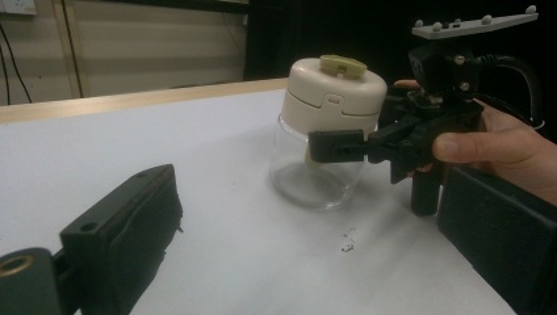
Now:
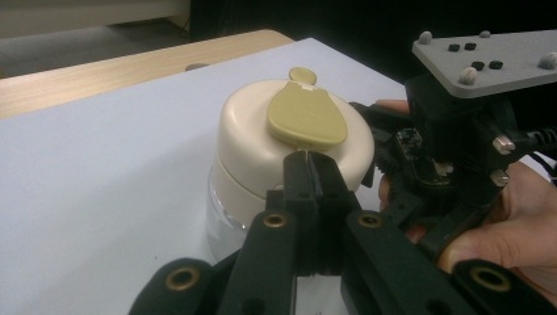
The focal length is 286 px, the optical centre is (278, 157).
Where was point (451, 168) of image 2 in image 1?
[441, 99]
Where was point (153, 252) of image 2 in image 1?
[231, 181]
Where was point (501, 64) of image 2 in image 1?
[459, 25]
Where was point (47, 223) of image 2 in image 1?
[164, 159]
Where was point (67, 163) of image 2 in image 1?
[173, 132]
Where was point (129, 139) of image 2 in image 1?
[212, 124]
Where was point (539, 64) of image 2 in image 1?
[481, 23]
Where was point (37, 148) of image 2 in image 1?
[155, 123]
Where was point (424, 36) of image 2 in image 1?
[418, 23]
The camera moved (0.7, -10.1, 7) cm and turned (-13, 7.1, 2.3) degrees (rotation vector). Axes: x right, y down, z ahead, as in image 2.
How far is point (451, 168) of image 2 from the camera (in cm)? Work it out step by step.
Match in image 1: (441, 99)
Lens distortion: small
Corrected for the turn = (441, 99) rotated by (13, -7.1, -2.3) degrees = (403, 27)
Parallax in y = 27 − 168 = -141 px
Pixels from centre = 27 − 157 = -130 px
Depth = (focal length × move down − pixels from centre × move ahead) / parallax = (286 × (-10.1) − (-130) × 7) / (-141) = (-2888.6 − (-910)) / (-141) = -1978.6 / (-141) = 14.0 cm
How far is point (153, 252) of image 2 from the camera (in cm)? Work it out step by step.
Match in image 1: (231, 181)
Lens distortion: small
Corrected for the turn = (231, 181) rotated by (13, -7.1, -2.3) degrees = (193, 118)
Parallax in y = 118 − 252 = -134 px
Pixels from centre = 118 − 157 = -39 px
Depth = (focal length × move down − pixels from centre × move ahead) / parallax = (286 × (-10.1) − (-39) × 7) / (-134) = (-2888.6 − (-273)) / (-134) = -2615.6 / (-134) = 19.5 cm
